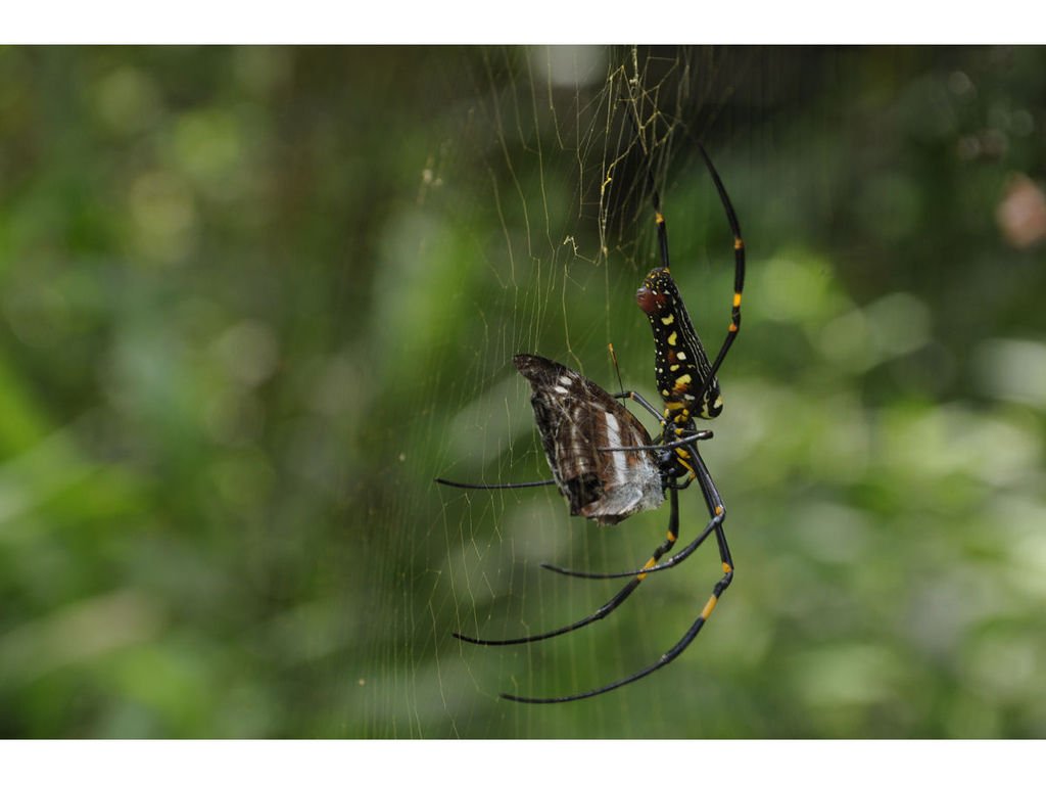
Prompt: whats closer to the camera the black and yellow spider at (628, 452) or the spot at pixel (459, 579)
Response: The black and yellow spider at (628, 452).

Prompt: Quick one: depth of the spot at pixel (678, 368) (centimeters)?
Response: Approximately 42.2 centimeters.

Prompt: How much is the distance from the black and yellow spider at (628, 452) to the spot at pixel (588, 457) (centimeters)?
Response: Approximately 2.3 centimeters.

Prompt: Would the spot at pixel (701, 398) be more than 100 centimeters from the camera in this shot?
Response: No.

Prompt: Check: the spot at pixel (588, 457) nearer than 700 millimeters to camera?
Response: Yes.

